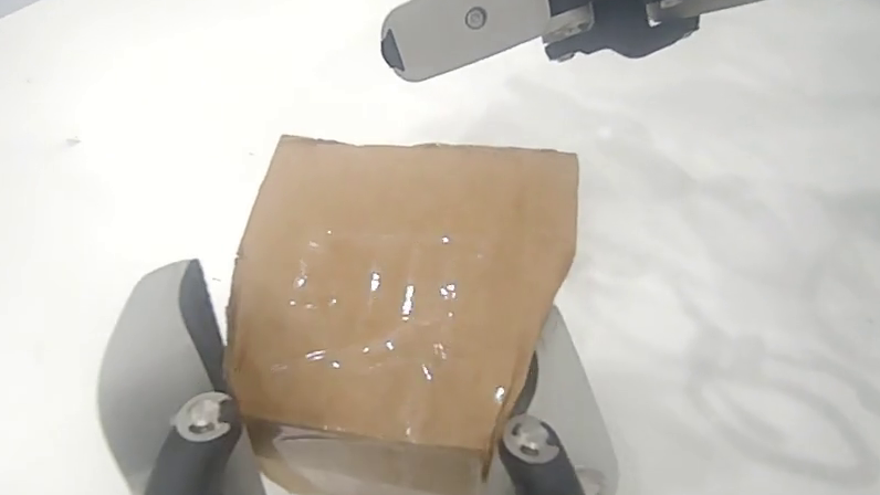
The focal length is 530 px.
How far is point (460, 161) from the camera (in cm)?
13.1
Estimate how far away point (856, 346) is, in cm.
18.7
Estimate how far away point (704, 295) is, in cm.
20.3
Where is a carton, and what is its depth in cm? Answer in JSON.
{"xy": [409, 263], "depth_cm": 11.9}
